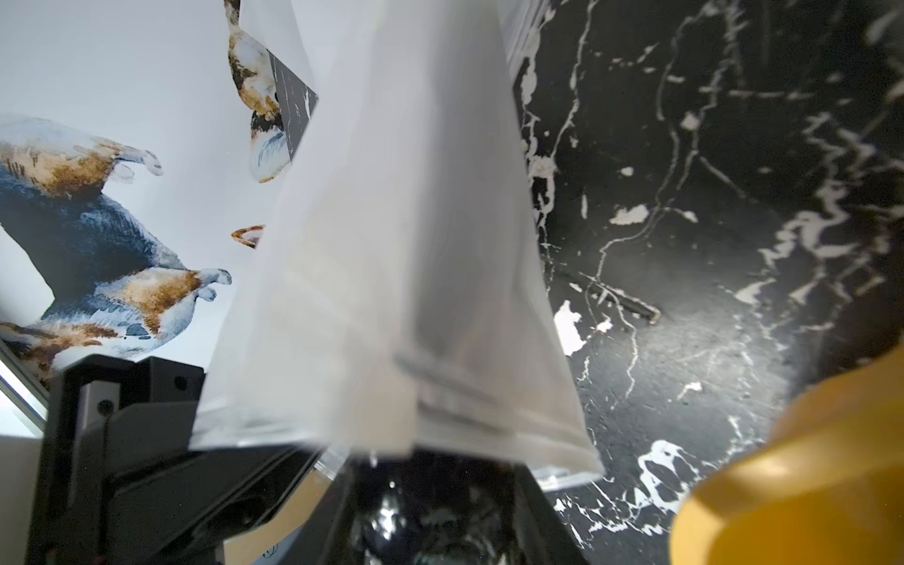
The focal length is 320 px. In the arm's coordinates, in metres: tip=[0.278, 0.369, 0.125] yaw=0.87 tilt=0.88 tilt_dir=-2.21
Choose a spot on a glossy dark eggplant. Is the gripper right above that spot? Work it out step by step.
Glossy dark eggplant: pixel (425, 513)
Going straight down, the gripper lands at: (613, 323)
Error right in the picture ≈ 0.012 m, after correcting for the viewing angle (in raw pixels, the point is left of the landing spot)
Error up in the picture ≈ 0.012 m, after correcting for the viewing angle (in raw pixels, the point is below the landing spot)
Picture right, in the arm's axes = (cos(yaw), sin(yaw)) = (cos(0.87), sin(0.87)) = (0.645, 0.764)
Picture up, in the arm's axes = (-sin(yaw), cos(yaw)) = (-0.764, 0.645)
Move = error right · picture right + error up · picture up = 0.012 · (0.645, 0.764) + 0.012 · (-0.764, 0.645) = (-0.001, 0.017) m
Target = tip + move = (0.278, 0.369) + (-0.001, 0.017) = (0.277, 0.386) m
Distance to move = √((-0.001)² + 0.017²) = 0.017 m
Lined up (within 0.02 m)? 0.017 < 0.02, so yes
